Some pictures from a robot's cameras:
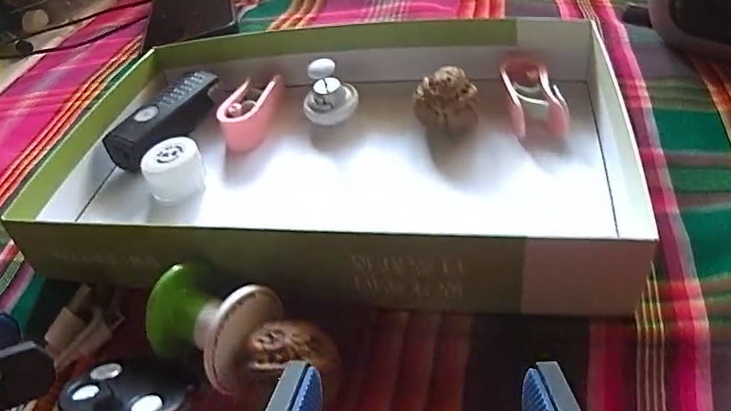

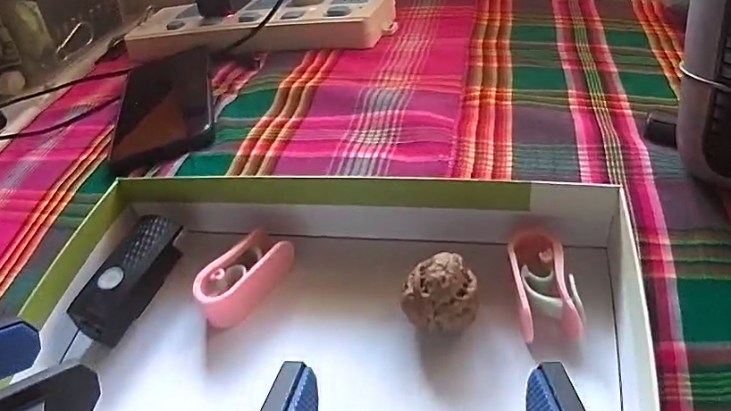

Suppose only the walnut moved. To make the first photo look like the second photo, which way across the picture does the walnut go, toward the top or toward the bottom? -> toward the bottom
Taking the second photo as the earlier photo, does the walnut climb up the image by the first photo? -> yes
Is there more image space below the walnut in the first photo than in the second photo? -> yes
